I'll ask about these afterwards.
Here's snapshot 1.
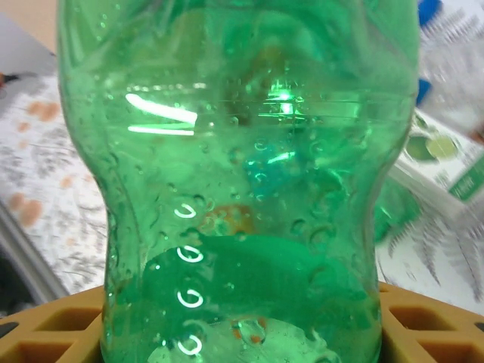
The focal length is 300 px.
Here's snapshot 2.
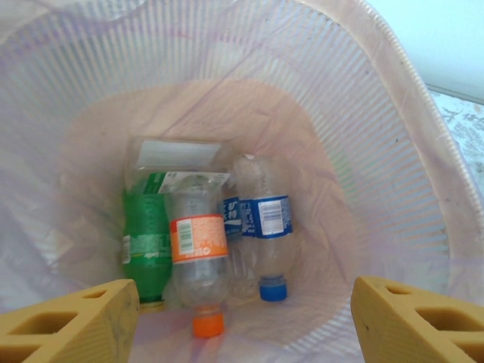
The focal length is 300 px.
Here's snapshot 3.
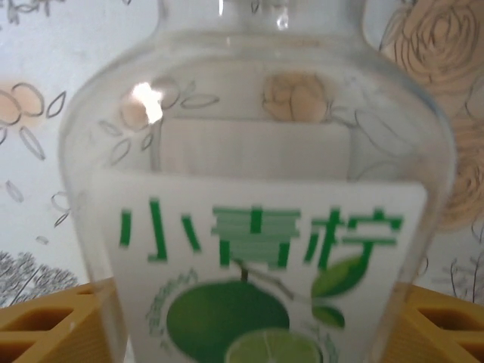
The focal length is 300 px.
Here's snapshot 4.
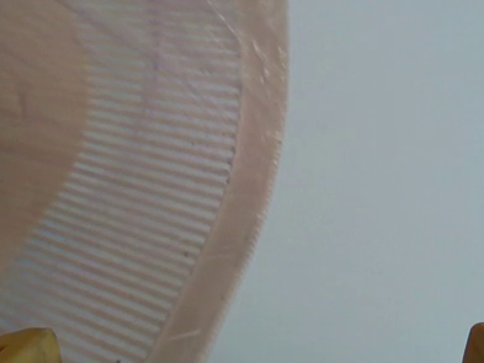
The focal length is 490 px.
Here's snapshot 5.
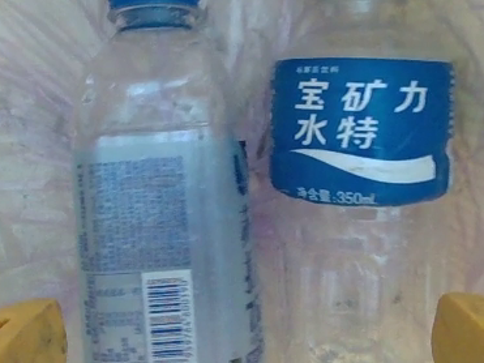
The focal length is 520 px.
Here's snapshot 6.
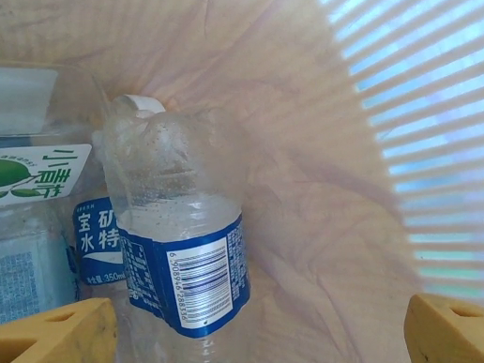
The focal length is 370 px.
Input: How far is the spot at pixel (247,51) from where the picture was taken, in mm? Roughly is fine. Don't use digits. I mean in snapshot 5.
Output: Two hundred four millimetres.
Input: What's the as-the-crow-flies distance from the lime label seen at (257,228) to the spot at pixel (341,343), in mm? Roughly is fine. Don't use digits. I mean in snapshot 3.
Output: Thirty-two millimetres.
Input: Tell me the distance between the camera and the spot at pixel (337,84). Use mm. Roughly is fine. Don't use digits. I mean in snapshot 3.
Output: Seventy-eight millimetres.
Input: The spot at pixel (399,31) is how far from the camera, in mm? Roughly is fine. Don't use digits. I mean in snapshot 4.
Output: Four hundred forty-seven millimetres.
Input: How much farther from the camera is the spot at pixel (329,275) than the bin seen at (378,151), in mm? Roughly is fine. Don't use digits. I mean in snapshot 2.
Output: Fifty-six millimetres.
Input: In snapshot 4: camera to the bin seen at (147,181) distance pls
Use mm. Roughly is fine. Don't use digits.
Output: Two hundred twenty-two millimetres.
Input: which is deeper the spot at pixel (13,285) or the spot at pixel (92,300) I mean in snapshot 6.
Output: The spot at pixel (13,285).
